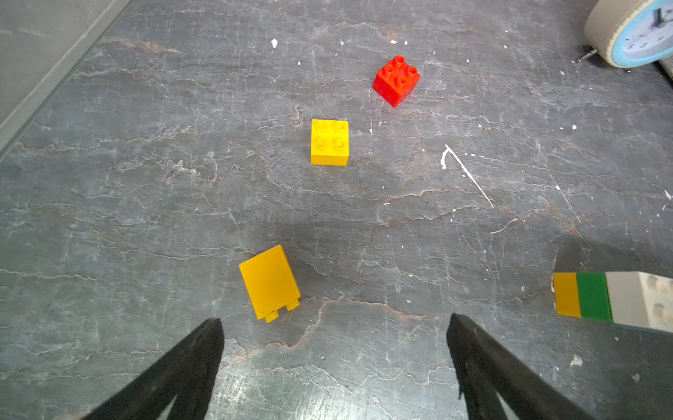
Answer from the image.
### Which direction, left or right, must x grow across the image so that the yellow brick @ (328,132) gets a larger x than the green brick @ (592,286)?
left

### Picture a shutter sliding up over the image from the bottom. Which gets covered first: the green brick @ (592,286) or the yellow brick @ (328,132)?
the green brick

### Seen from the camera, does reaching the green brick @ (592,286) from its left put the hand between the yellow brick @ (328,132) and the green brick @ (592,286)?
yes

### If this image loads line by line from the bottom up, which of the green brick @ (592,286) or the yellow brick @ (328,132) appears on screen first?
the green brick

